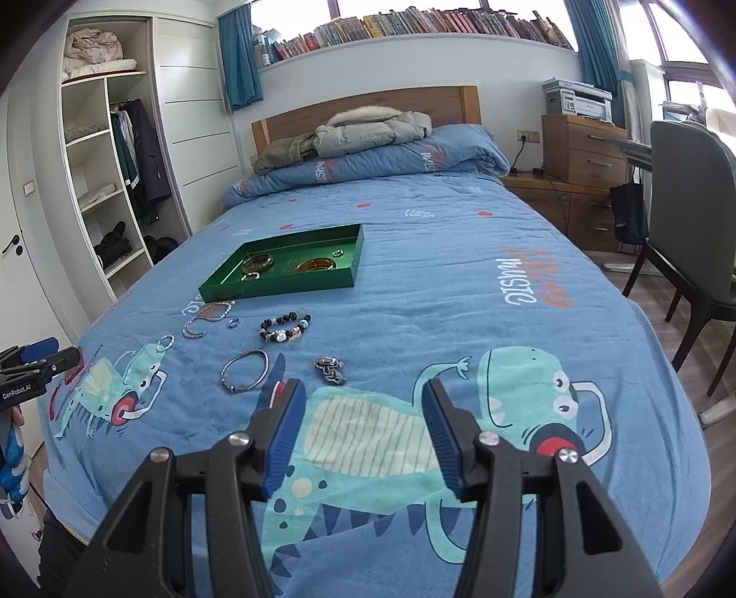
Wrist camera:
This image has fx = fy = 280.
Which one's nearer, the spot at (449, 278) or the spot at (472, 113)?

The spot at (449, 278)

Which one's nearer, the spot at (244, 181) or the spot at (489, 376)?

The spot at (489, 376)

Which one's nearer, the spot at (278, 316) or the spot at (350, 227)?

The spot at (278, 316)

Find the depth of the spot at (286, 169). No need to be exact.

1.37 meters

How far from the spot at (489, 376) is the spot at (286, 169)? No need to be exact.

1.50 meters

